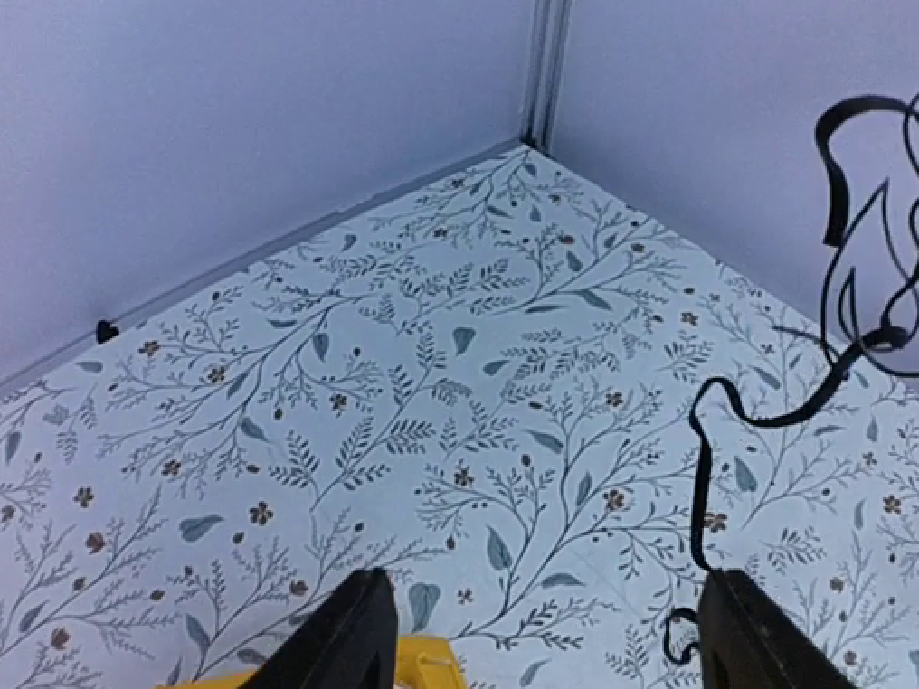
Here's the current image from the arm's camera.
> Relative to where the hand is now, is the yellow bin at <426, 659> left or right?
left
> What's the forward offset of the yellow bin at <426, 659> from the fingertips along the tool axis, in m? Round it.
0.10 m
